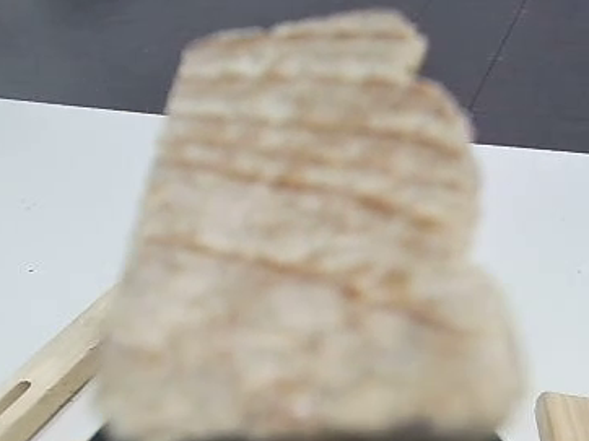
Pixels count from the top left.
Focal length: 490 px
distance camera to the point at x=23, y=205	494 mm
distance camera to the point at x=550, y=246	330 mm
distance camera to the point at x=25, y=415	276 mm
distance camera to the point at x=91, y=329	326 mm
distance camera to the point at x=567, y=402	223 mm
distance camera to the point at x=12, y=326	358 mm
